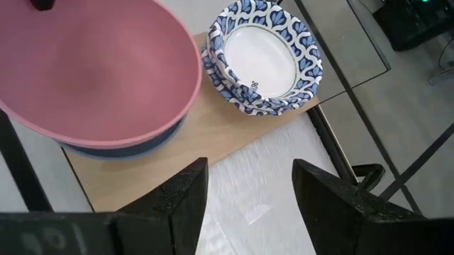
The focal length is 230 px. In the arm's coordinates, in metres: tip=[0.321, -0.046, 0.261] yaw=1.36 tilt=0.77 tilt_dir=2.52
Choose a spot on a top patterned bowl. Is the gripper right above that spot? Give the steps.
Top patterned bowl: at (262, 61)
Spot straight below the gripper: (174, 193)
Gap right in the image ≈ 0.111 m
Gap up in the image ≈ 0.207 m
Image right, in the arm's axes = (cos(yaw), sin(yaw)) = (cos(1.36), sin(1.36)) = (0.209, 0.978)
Image up, in the arm's axes = (-sin(yaw), cos(yaw)) = (-0.978, 0.209)
Move = gap right × image right + gap up × image up = 0.111 × (0.209, 0.978) + 0.207 × (-0.978, 0.209) = (-0.179, 0.152) m
Goal = tip + move = (0.321, -0.046) + (-0.179, 0.152) = (0.142, 0.106) m
Distance to move = √((-0.179)² + 0.152²) = 0.235 m
Lined up (within 0.02 m)? 0.235 ≥ 0.02, so no
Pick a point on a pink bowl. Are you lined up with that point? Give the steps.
Pink bowl: at (101, 68)
Spot straight below the gripper: (174, 193)
Gap right in the image ≈ -0.099 m
Gap up in the image ≈ 0.108 m
Image right, in the arm's axes = (cos(yaw), sin(yaw)) = (cos(1.36), sin(1.36)) = (0.209, 0.978)
Image up, in the arm's axes = (-sin(yaw), cos(yaw)) = (-0.978, 0.209)
Move = gap right × image right + gap up × image up = -0.099 × (0.209, 0.978) + 0.108 × (-0.978, 0.209) = (-0.126, -0.074) m
Goal = tip + move = (0.321, -0.046) + (-0.126, -0.074) = (0.195, -0.120) m
Distance to move = √((-0.126)² + (-0.074)²) = 0.146 m
Lined up (within 0.02 m)? 0.146 ≥ 0.02, so no
